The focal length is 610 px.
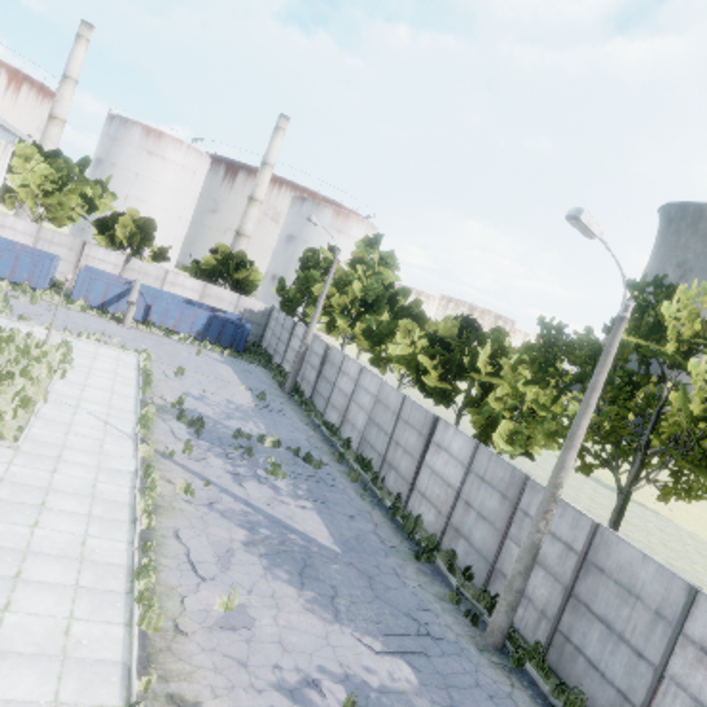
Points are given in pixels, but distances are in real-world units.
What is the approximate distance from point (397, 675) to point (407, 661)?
0.64 meters

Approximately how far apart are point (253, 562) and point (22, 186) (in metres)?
43.0

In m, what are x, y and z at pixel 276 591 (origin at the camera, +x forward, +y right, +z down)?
(13.91, -1.69, 5.36)

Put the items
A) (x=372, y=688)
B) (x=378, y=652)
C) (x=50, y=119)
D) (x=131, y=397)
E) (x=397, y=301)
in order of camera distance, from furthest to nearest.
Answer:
1. (x=50, y=119)
2. (x=397, y=301)
3. (x=131, y=397)
4. (x=378, y=652)
5. (x=372, y=688)

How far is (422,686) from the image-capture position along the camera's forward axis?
40.0ft

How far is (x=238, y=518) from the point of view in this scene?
17.0 m

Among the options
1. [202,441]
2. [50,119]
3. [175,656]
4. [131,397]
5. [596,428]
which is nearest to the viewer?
[175,656]

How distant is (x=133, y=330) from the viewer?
129ft

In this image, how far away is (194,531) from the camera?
597 inches

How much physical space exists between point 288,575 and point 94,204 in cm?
4222

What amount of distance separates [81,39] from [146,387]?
6265 cm

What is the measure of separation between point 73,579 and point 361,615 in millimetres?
6181

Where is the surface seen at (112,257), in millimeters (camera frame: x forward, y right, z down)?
(47380, -18197, -7240)

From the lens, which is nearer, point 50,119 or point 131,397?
point 131,397

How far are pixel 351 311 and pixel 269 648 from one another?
1136 inches

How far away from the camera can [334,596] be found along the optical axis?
573 inches

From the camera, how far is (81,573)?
12036 millimetres

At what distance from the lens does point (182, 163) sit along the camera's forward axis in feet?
250

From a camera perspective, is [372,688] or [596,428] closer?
[372,688]

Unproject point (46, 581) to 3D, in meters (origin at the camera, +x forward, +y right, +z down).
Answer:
(11.45, -5.56, 4.17)

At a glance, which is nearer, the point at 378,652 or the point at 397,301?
the point at 378,652

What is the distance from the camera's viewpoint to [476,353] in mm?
31294

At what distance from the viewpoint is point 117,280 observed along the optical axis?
45359 mm
